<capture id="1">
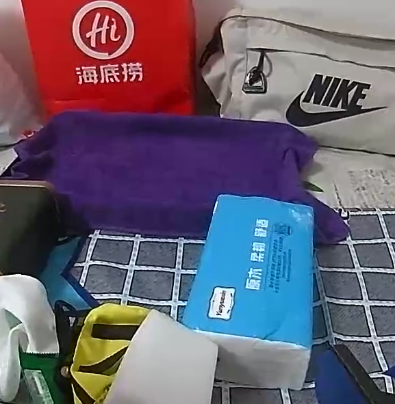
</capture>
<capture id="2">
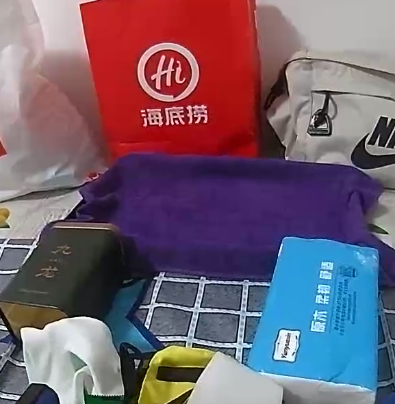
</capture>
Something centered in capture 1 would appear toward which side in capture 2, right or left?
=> right
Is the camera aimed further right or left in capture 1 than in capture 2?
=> right
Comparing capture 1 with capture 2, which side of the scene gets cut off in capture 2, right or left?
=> right
